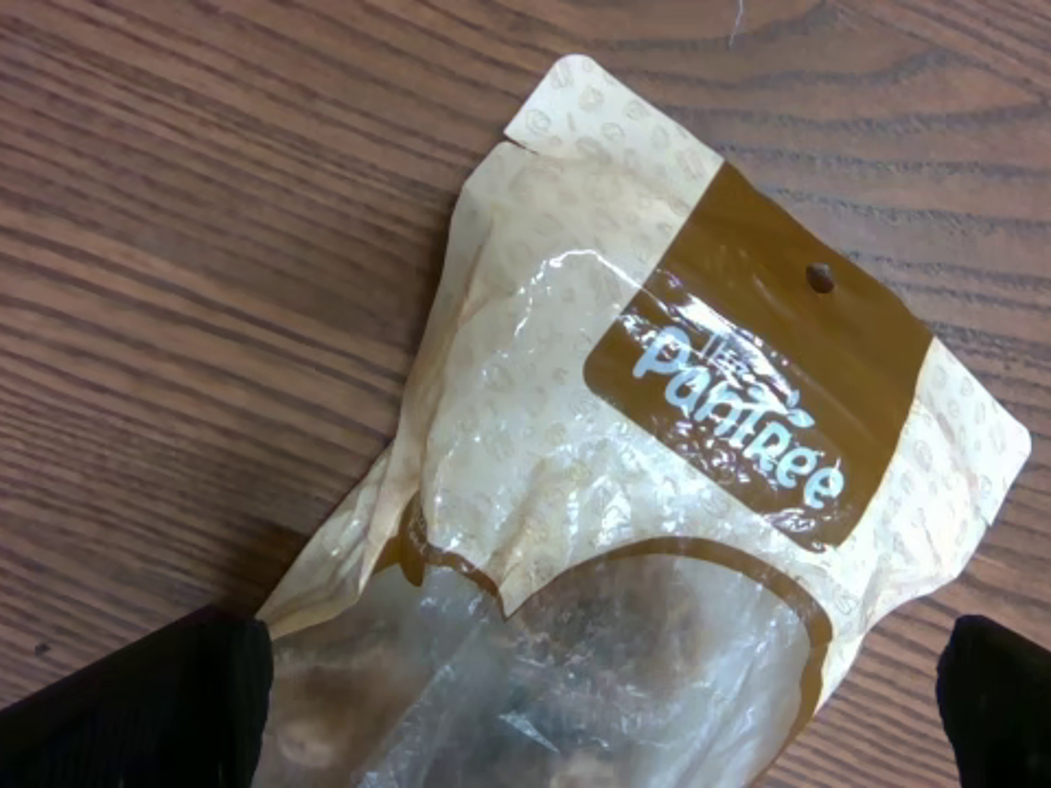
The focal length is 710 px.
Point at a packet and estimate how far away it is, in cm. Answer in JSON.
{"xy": [699, 462], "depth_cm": 15.2}
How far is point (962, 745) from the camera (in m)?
0.091
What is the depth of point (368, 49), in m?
0.171
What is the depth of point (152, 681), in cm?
7.5
